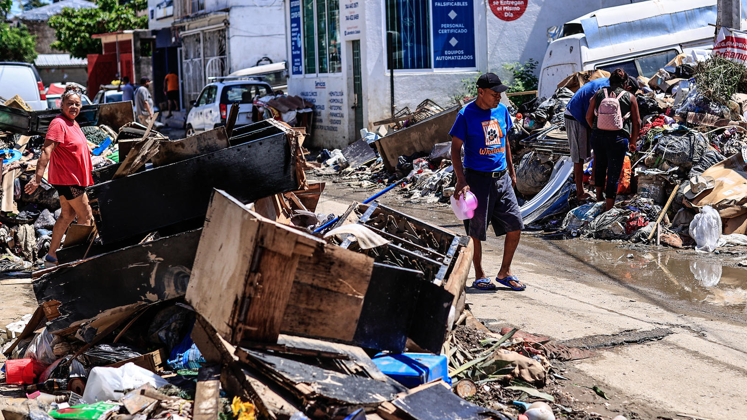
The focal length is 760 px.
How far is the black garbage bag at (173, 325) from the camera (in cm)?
486.3
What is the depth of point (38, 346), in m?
4.89
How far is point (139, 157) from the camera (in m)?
4.95
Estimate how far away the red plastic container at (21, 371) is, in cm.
482.0
